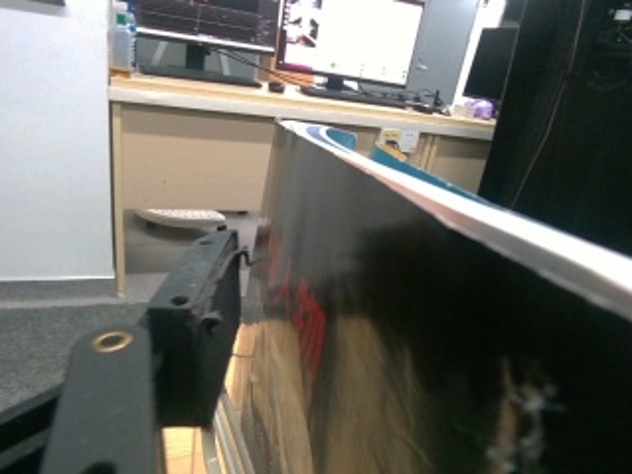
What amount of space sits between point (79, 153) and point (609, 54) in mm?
1679

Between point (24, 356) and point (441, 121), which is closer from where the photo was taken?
point (24, 356)

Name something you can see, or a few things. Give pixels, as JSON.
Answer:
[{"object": "magazine", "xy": [476, 326]}]

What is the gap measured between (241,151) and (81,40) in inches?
22.24

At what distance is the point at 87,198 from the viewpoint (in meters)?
1.350

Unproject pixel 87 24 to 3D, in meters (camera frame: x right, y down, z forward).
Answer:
(-0.624, -0.581, 1.145)

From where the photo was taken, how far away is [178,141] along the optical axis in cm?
139.4

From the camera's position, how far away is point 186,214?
1.993 metres

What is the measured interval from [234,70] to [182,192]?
85.9 centimetres

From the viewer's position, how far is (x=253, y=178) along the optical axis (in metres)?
1.551

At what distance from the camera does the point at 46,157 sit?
125.2 cm

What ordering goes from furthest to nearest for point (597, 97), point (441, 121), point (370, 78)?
1. point (370, 78)
2. point (441, 121)
3. point (597, 97)

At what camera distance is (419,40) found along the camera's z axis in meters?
1.925

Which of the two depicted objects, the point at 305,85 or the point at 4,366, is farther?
the point at 305,85

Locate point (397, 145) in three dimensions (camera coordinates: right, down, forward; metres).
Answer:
(0.319, -0.358, 1.683)

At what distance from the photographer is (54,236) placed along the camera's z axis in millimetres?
1361

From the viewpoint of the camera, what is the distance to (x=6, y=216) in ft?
4.202

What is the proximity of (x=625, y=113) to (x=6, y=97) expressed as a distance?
6.234 ft
